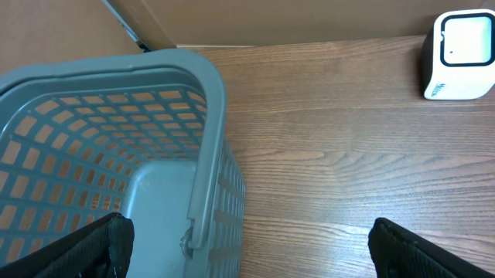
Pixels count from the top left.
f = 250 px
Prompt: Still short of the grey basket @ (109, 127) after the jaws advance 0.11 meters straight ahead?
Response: yes

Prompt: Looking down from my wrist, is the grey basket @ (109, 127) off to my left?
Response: yes

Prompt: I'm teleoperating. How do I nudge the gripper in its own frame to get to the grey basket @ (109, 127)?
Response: left by 0.207 meters, down by 0.076 meters, forward by 0.272 meters

